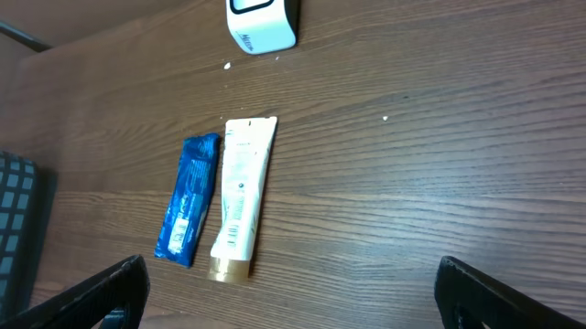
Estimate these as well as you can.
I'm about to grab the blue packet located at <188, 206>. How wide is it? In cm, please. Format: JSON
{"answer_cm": 5.0}
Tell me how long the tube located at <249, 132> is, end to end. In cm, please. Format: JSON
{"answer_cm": 21.1}
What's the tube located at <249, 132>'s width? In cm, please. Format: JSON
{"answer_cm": 5.0}
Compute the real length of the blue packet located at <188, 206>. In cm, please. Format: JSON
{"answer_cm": 18.0}
